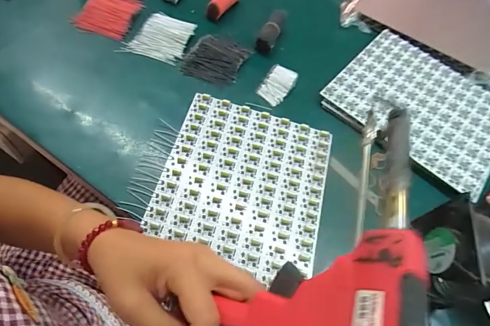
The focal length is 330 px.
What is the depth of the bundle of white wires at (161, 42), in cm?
61.8
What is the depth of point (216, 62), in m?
0.60
